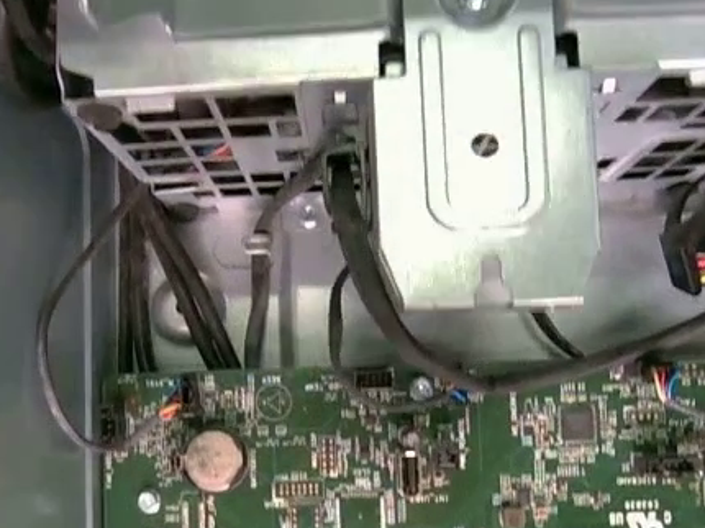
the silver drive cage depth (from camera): 6 inches
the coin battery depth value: 9 inches
